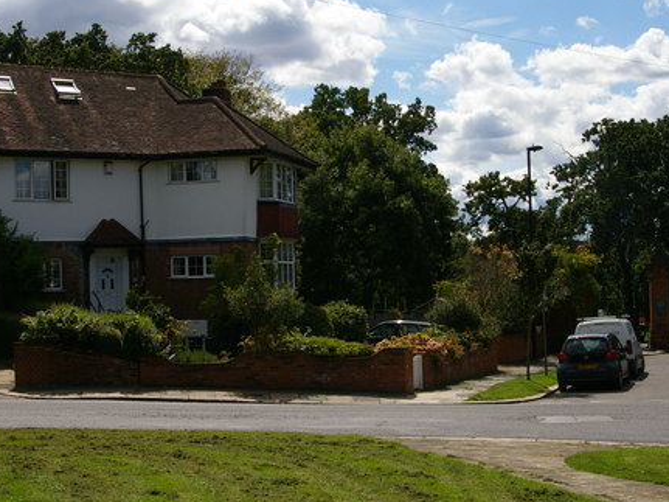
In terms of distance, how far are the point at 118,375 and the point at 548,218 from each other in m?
49.2

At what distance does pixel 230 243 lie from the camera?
3516 centimetres

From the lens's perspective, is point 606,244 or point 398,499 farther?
point 606,244

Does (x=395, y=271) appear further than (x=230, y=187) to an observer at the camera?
Yes

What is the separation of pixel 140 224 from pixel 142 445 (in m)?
23.3

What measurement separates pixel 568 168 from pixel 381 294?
27.2 m

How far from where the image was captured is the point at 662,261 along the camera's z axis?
47769 millimetres

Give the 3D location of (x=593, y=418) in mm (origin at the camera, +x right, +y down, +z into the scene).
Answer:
(4968, 3212, 20383)

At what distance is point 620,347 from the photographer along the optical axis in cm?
2897

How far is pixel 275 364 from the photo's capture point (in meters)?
26.6

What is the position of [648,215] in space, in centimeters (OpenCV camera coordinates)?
(1984, -226, 6709)

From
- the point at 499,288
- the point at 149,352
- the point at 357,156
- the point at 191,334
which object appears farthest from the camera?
the point at 357,156

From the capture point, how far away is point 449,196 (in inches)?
1921

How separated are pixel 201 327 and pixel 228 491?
2496 centimetres

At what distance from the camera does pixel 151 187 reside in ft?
119

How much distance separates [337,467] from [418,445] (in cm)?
336

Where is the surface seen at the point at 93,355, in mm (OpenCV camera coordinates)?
(-5970, 2580, 26591)

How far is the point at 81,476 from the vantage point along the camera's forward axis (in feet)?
35.3

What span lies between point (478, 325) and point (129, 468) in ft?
77.3

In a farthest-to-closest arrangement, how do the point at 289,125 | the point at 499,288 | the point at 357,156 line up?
1. the point at 289,125
2. the point at 357,156
3. the point at 499,288

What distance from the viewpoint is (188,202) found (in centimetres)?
3588

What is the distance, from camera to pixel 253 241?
35361mm
